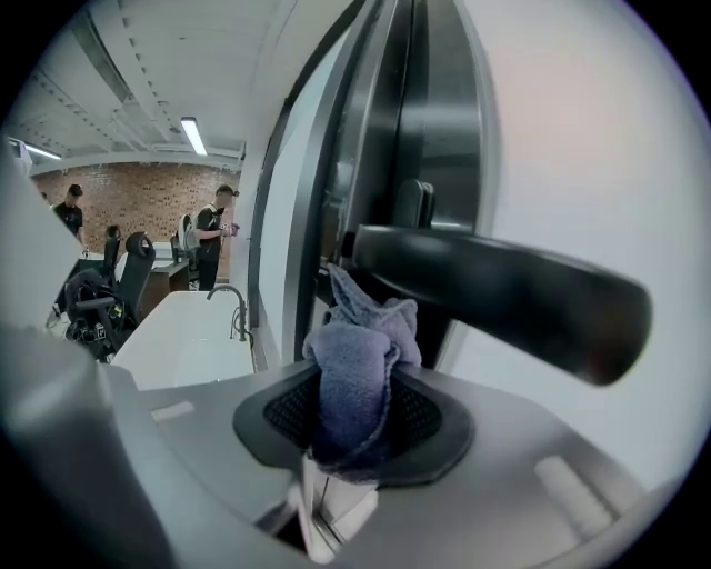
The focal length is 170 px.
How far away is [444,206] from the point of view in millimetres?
96

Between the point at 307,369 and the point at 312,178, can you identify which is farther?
the point at 312,178

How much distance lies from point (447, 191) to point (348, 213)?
0.072 meters

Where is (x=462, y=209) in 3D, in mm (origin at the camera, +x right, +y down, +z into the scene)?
(66, -43, 88)

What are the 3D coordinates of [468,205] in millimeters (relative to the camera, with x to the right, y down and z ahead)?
(69, -45, 86)

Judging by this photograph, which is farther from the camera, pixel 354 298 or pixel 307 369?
pixel 354 298

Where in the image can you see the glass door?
[287, 211]

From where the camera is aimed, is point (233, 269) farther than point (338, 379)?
Yes

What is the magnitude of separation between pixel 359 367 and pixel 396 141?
17.6 cm

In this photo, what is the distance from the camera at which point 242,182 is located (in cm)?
204.0

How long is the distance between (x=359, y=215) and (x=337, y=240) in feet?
0.087

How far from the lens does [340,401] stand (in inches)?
3.08

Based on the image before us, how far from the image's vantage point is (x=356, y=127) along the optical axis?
117mm

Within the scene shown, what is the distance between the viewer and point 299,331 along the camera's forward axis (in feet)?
0.565

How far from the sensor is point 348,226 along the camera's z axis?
0.405 feet

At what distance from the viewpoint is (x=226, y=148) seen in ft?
7.786

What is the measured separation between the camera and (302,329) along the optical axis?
0.172m

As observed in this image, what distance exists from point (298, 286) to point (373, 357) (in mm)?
109

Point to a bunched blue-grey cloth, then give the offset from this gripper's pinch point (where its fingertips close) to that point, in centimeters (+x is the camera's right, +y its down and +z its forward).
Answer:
(356, 372), offset (0.7, -0.4, -2.6)
